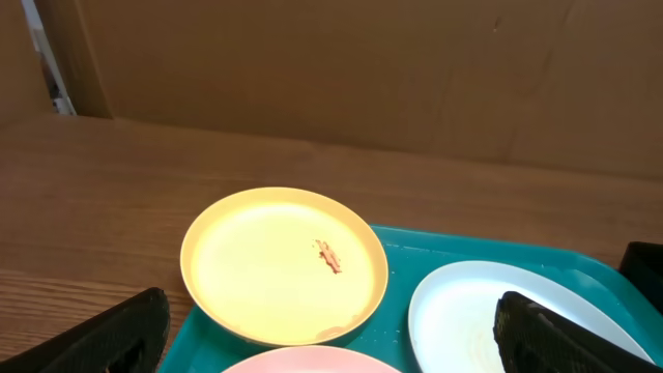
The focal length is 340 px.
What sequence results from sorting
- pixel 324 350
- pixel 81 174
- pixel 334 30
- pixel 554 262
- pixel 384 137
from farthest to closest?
pixel 384 137
pixel 334 30
pixel 81 174
pixel 554 262
pixel 324 350

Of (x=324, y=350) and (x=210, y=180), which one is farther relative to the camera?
(x=210, y=180)

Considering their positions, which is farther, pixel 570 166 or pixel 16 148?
pixel 570 166

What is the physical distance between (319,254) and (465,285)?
146mm

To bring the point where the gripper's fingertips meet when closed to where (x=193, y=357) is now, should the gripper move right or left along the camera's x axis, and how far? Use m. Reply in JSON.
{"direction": "left", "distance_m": 0.103}

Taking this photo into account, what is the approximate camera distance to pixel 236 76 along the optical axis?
59.1 cm

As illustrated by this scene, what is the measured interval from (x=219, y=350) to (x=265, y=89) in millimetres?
455

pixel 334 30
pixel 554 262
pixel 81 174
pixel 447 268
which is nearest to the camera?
pixel 447 268

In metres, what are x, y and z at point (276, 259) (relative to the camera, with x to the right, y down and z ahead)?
(-0.055, 0.070, 0.327)

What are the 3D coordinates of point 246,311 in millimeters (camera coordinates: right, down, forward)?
(-72, 101, 275)

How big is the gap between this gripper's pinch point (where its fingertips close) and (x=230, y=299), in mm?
213

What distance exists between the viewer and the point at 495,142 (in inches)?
23.68

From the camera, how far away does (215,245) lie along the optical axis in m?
0.321

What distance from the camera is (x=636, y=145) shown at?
1.930 ft

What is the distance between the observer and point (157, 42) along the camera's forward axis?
1.920ft

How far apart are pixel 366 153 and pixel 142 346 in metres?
0.532

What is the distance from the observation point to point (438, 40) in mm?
517

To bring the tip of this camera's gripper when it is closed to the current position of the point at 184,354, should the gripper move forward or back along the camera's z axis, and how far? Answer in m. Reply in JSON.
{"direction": "forward", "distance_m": 0.147}

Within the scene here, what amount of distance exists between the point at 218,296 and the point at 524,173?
1.773 ft

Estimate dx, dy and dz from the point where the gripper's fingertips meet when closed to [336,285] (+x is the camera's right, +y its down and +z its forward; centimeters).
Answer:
(0.4, 5.7, 21.7)

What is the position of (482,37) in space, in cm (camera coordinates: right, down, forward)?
(22.7, -22.9, 51.0)

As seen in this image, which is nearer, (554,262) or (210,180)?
(554,262)

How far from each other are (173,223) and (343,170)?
258mm

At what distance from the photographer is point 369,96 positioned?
577mm

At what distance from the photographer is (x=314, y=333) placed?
0.887 ft

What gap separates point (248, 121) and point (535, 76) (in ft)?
1.631

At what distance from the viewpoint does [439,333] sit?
0.929 feet
